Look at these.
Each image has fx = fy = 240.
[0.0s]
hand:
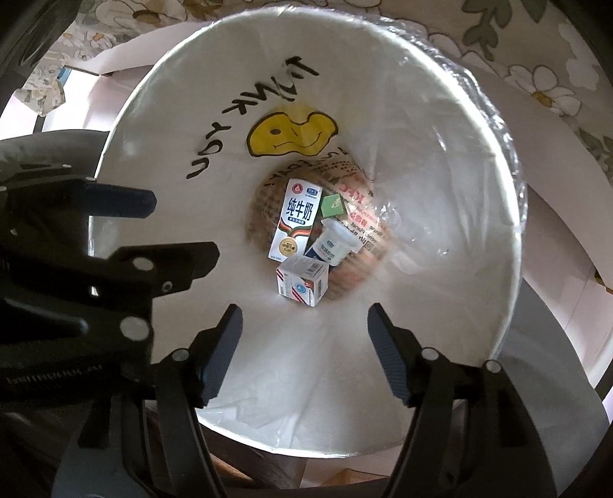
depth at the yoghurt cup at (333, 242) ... 31cm.
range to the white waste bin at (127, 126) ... 10cm.
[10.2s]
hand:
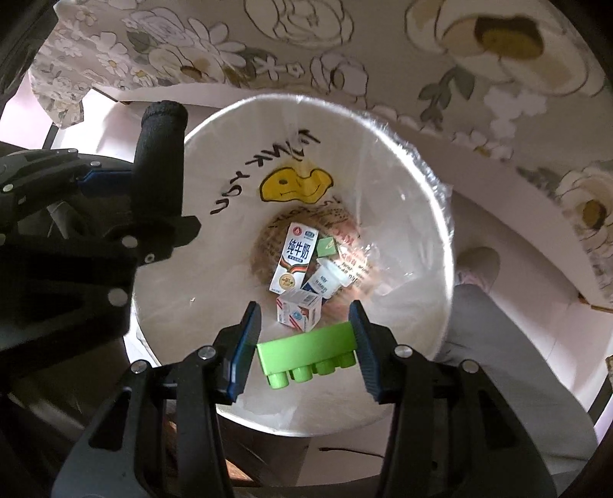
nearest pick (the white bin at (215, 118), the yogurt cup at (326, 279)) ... The white bin.
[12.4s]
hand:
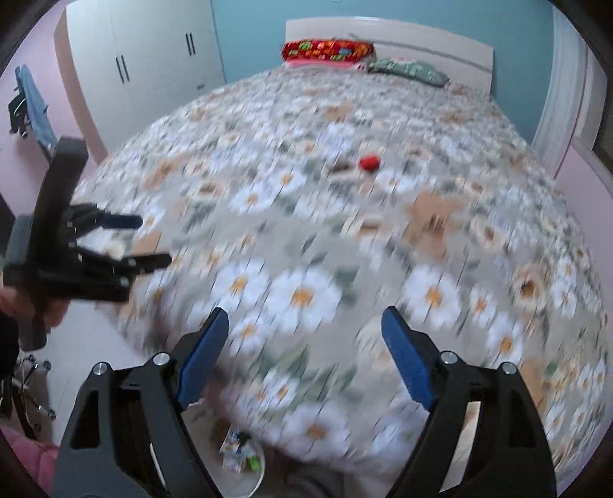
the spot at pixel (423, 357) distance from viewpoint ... 8cm.
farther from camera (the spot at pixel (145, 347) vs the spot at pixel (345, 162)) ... The spot at pixel (345, 162).
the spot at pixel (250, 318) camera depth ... 25cm.
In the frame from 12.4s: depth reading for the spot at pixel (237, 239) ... 33cm.
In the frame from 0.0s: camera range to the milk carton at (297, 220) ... 33cm.
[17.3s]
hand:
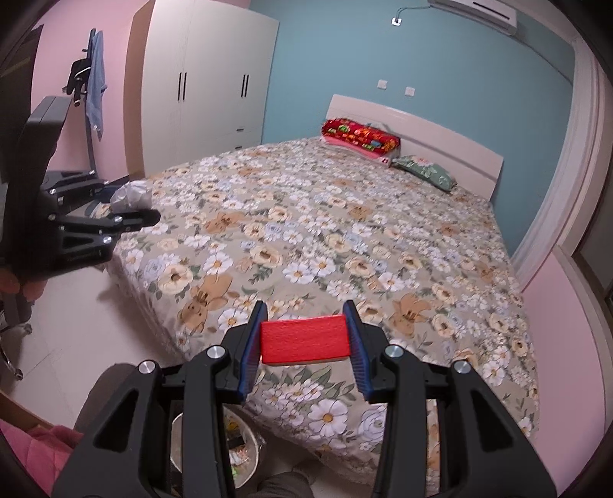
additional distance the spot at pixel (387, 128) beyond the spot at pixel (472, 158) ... 33cm.
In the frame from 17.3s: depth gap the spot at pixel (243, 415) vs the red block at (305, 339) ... 42cm.
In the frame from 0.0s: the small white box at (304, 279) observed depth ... 29cm.
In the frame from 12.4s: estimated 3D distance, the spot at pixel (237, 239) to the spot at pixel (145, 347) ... 23cm.
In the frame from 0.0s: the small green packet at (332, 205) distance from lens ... 33cm.
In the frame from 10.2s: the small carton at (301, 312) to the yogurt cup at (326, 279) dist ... 7cm.
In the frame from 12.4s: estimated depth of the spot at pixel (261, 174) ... 44cm.
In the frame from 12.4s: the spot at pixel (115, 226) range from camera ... 21cm.
